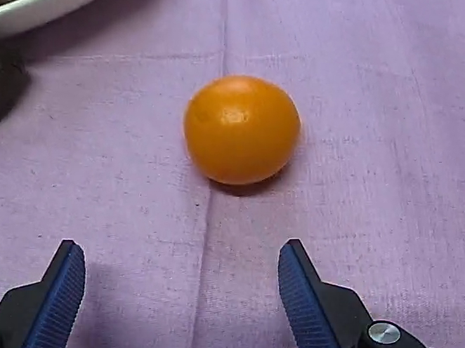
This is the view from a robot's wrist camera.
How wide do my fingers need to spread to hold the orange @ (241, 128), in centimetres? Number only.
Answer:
3.8
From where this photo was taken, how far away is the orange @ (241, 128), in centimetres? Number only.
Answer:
13.2
